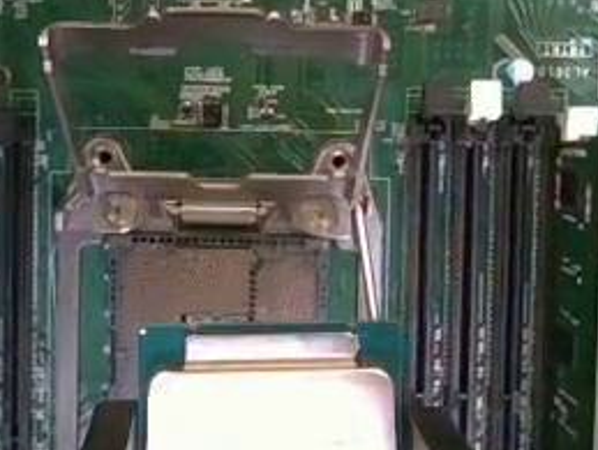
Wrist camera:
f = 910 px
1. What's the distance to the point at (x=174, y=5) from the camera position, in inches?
Looks like 8.2 inches.
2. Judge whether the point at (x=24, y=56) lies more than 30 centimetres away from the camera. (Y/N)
N.
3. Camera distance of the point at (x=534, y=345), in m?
The camera is 0.220 metres from the point at (x=534, y=345).
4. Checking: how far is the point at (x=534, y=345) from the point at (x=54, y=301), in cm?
It's about 11.3 centimetres.
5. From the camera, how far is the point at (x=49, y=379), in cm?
I'd say 21.7 centimetres.
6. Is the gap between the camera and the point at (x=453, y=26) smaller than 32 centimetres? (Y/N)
Y.
